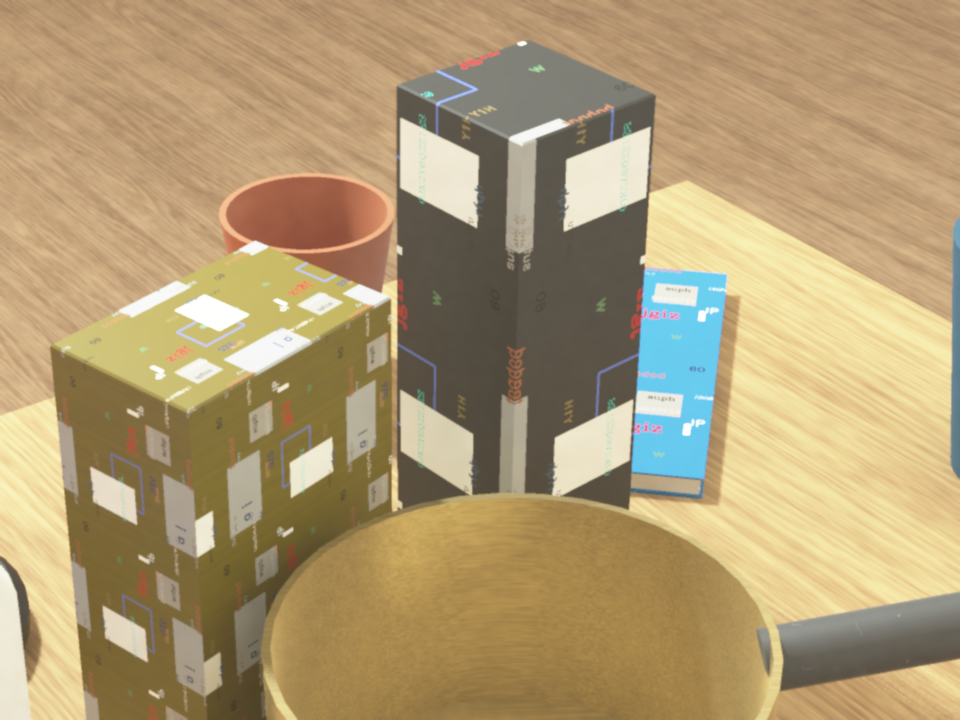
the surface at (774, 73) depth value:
145 inches
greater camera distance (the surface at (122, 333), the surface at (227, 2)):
The surface at (227, 2)
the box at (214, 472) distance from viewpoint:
28 inches
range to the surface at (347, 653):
31 inches
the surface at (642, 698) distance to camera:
32 inches
